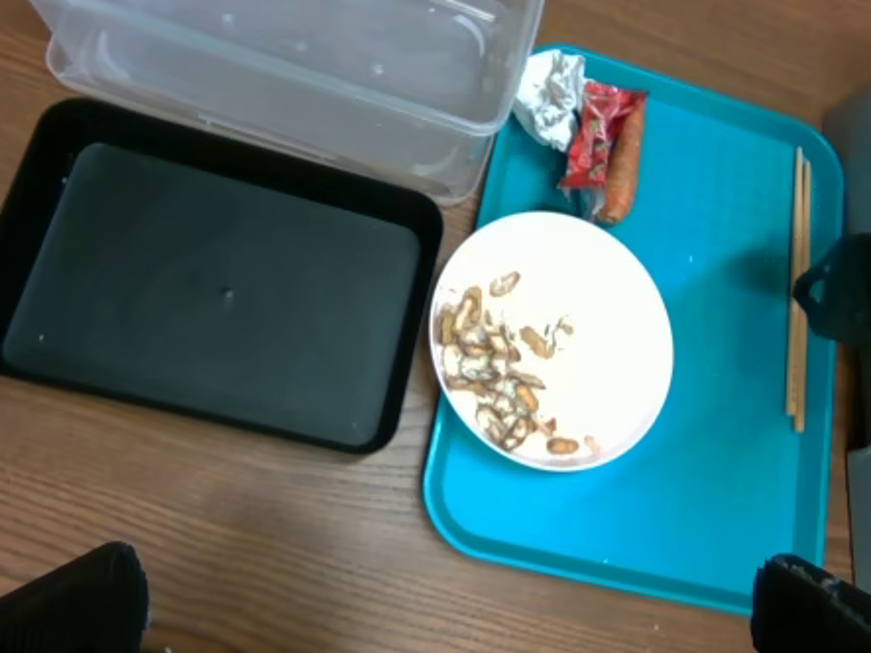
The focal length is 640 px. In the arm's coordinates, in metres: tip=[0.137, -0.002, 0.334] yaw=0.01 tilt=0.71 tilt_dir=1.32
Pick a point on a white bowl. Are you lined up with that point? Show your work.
White bowl: at (588, 284)
Where the gripper would land if lowered vertically: (339, 518)
Offset right in the image ≈ 0.176 m
Offset up in the image ≈ 0.170 m
Image right, in the arm's axes = (cos(yaw), sin(yaw)) = (cos(0.01), sin(0.01)) = (1.000, 0.010)
Image up, in the arm's axes = (-sin(yaw), cos(yaw)) = (-0.010, 1.000)
Move = offset right × image right + offset up × image up = 0.176 × (1.000, 0.010) + 0.170 × (-0.010, 1.000) = (0.174, 0.172) m
Goal = tip + move = (0.137, -0.002) + (0.174, 0.172) = (0.311, 0.170) m
Distance to move = √(0.174² + 0.172²) = 0.245 m
Lined up (within 0.02 m)? 0.245 ≥ 0.02, so no
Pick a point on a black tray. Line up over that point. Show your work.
Black tray: at (203, 274)
Where the gripper would land if lowered vertically: (339, 518)
Offset right in the image ≈ -0.099 m
Offset up in the image ≈ 0.164 m
Image right, in the arm's axes = (cos(yaw), sin(yaw)) = (cos(0.01), sin(0.01)) = (1.000, 0.010)
Image up, in the arm's axes = (-sin(yaw), cos(yaw)) = (-0.010, 1.000)
Move = offset right × image right + offset up × image up = -0.099 × (1.000, 0.010) + 0.164 × (-0.010, 1.000) = (-0.101, 0.163) m
Goal = tip + move = (0.137, -0.002) + (-0.101, 0.163) = (0.036, 0.161) m
Distance to move = √((-0.101)² + 0.163²) = 0.192 m
Lined up already (within 0.02 m)? 0.192 ≥ 0.02, so no
